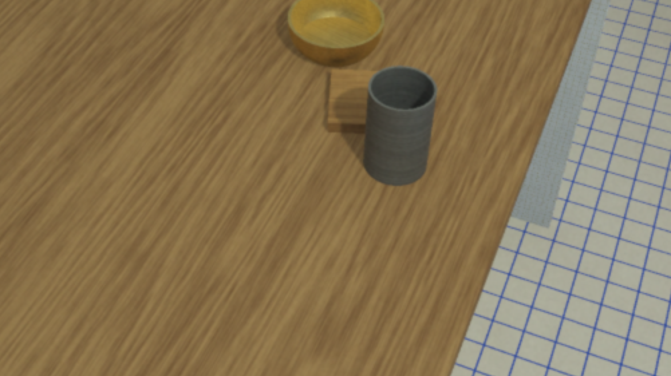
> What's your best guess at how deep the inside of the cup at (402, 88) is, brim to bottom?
approx. 8.5 centimeters
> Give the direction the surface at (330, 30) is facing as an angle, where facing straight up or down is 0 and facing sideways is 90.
approx. 0 deg
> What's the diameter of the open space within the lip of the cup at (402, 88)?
approx. 5.4 centimeters
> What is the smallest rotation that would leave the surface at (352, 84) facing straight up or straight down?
approx. 0 deg
